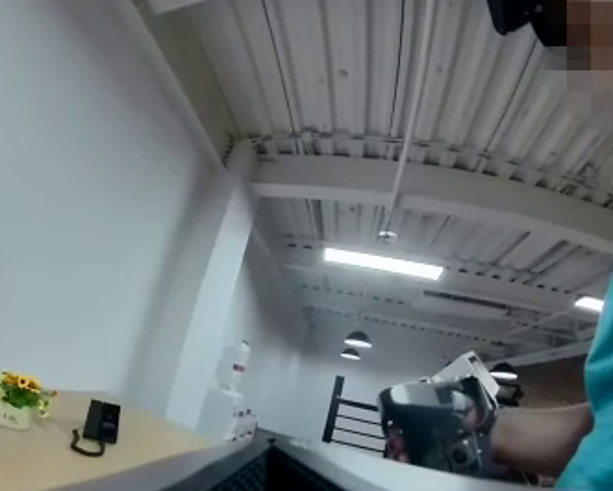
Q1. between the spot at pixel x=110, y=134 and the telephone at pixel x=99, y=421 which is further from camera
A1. Probably the spot at pixel x=110, y=134.

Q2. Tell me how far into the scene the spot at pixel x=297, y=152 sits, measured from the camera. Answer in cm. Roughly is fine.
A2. Somewhere near 228 cm.

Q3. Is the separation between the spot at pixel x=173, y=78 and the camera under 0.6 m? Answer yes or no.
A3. No.

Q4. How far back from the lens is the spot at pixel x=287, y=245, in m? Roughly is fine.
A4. The spot at pixel x=287, y=245 sits about 3.84 m away.

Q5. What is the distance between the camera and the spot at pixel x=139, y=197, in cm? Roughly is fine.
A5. It's about 135 cm away.

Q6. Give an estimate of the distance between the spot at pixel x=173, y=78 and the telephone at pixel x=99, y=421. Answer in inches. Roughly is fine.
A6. About 65 in, straight-line.

